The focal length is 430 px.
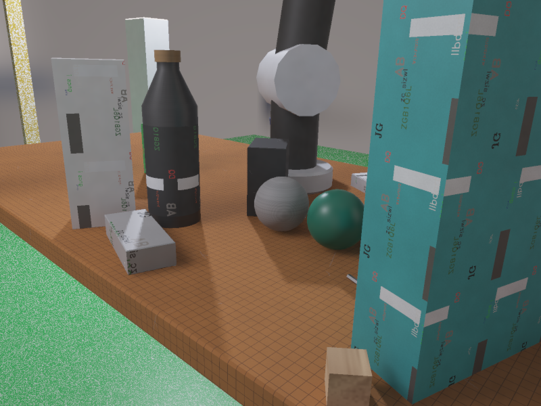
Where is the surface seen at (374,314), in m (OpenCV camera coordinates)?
(0.068, 0.073, 0.281)

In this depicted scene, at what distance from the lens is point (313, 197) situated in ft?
2.192

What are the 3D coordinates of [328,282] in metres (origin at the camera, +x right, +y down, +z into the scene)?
(0.055, 0.075, 0.409)

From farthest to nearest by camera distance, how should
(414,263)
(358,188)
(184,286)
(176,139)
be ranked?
(358,188) → (176,139) → (184,286) → (414,263)

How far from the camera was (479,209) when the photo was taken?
0.240 m

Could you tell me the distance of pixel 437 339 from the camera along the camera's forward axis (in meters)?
0.256

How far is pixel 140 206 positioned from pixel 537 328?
0.486m

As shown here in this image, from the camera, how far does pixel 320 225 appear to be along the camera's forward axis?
1.488 feet

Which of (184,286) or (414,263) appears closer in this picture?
(414,263)

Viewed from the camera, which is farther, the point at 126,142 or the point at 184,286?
the point at 126,142

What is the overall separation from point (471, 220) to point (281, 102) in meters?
0.437

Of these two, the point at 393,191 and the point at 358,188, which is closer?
the point at 393,191

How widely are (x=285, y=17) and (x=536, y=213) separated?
0.487 meters

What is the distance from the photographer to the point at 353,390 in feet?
0.834

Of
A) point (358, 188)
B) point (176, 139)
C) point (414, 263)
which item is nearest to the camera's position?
point (414, 263)

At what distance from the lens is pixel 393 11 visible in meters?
0.235

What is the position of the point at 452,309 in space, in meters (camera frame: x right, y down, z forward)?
(0.108, 0.063, 0.255)

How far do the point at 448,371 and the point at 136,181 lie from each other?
591 millimetres

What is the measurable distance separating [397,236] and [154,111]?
338 mm

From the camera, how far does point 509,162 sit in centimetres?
24.2

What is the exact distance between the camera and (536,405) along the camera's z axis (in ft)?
0.869

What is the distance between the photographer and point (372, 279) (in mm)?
279

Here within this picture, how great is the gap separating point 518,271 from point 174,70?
40.0cm
